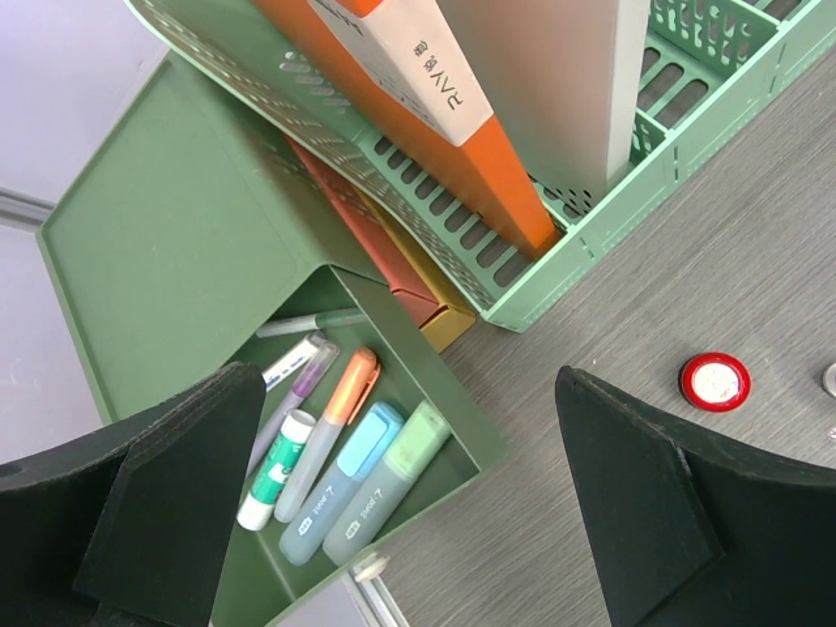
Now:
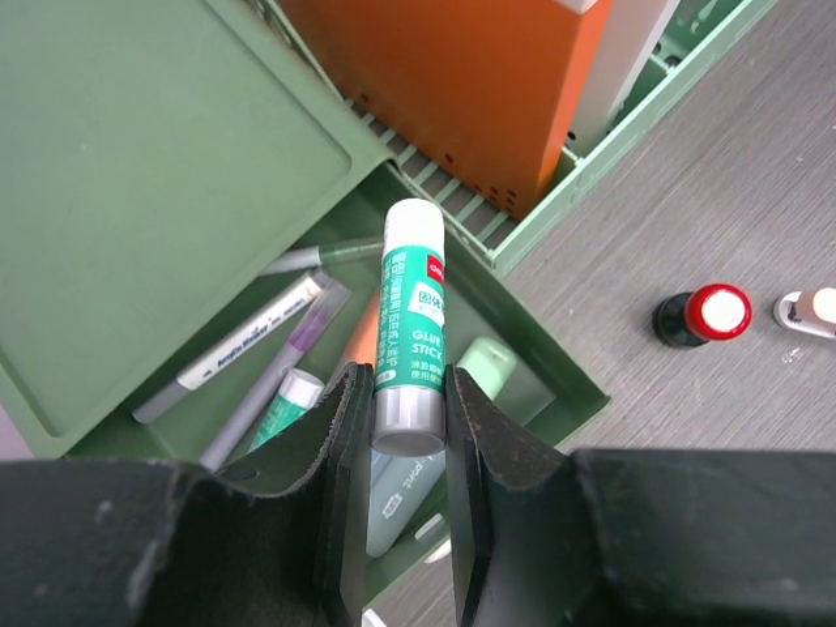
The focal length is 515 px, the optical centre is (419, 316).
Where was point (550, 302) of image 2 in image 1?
[575, 351]
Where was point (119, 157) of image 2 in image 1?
[169, 256]
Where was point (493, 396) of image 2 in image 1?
[431, 452]
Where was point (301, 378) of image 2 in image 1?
[295, 418]
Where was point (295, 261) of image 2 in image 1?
[298, 326]
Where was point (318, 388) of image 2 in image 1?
[307, 428]
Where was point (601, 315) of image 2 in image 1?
[624, 368]
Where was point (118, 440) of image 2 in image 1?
hidden
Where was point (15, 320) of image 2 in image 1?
[111, 367]
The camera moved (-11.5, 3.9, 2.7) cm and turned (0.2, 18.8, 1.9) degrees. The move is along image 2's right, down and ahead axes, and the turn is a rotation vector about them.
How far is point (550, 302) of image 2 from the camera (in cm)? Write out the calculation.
Same point in image 1: (575, 351)
Lens distortion: small
Corrected for the turn = (575, 351) rotated by (-0.2, -18.8, -1.9) degrees = (403, 349)
Shift in x = 403 - 550 = -147 px
Pixels from centre = 403 - 419 = -16 px
Depth = (focal length * move right - pixels from centre * move ahead) / shift = (515 * (-11.5) - (-16) * 2.7) / (-147) = (-5922.5 - (-43.2)) / (-147) = -5879.3 / (-147) = 40.0 cm
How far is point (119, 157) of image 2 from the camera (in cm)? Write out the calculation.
Same point in image 1: (169, 256)
Lens distortion: small
Corrected for the turn = (169, 256) rotated by (-0.2, -18.8, -1.9) degrees = (-93, 256)
Shift in x = -93 - 119 = -212 px
Pixels from centre = -93 - 419 = -512 px
Depth = (focal length * move right - pixels from centre * move ahead) / shift = (515 * (-11.5) - (-512) * 2.7) / (-212) = (-5922.5 - (-1382.4)) / (-212) = -4540.1 / (-212) = 21.4 cm
